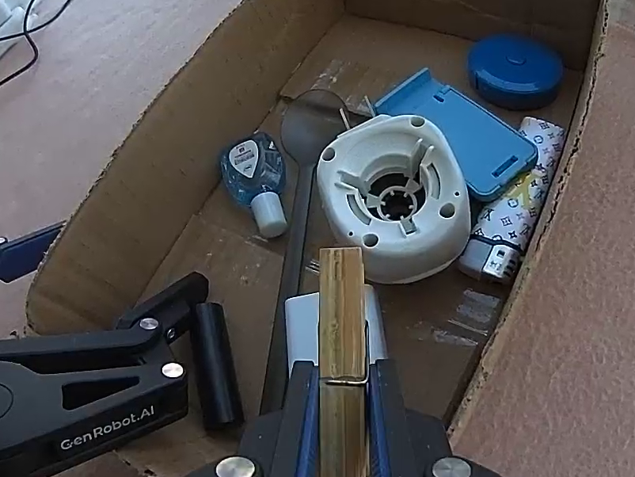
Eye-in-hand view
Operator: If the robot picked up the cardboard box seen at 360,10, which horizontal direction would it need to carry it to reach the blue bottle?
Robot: left
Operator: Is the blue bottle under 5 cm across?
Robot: yes
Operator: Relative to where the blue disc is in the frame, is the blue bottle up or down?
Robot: down
